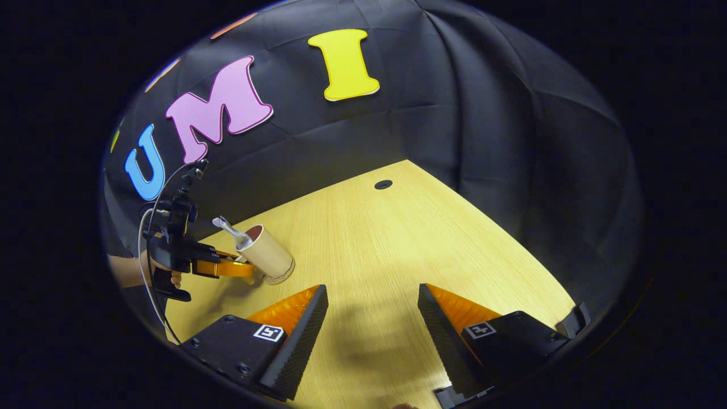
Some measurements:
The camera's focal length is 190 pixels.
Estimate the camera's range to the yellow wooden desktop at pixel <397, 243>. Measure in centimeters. It's roughly 31.3 centimeters from the lens.
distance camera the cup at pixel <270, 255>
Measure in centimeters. It's roughly 28.9 centimeters from the lens.
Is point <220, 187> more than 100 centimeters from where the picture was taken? Nope.
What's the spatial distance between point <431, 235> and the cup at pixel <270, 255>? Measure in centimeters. Somewhere around 29.3 centimeters.
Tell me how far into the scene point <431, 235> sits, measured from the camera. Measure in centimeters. 30.4 centimeters or so.
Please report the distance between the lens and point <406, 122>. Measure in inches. Somewhere near 19.7 inches.
